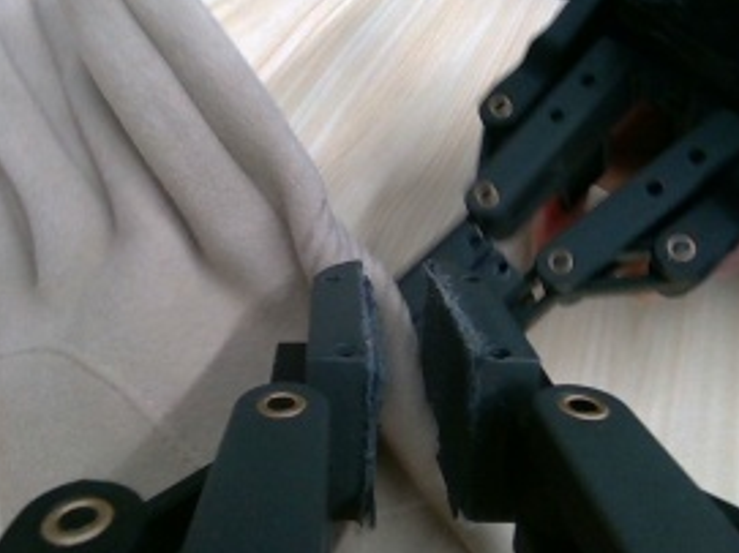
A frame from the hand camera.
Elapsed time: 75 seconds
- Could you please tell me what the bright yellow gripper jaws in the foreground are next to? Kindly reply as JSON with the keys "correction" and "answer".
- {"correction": "The gripper jaws in the foreground are dark blue-black, not bright yellow.", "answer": "They are next to a piece of wrinkled fabric."}
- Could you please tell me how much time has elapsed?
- 75 seconds
- What's the depth to the point at pixel column 77, row 222?
- ~119 mm.
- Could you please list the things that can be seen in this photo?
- A piece of wrinkled fabric, two dark robotic grippers and a wood-grain surface are in view.
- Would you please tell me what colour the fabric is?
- The fabric is a light beige or off-white colour.
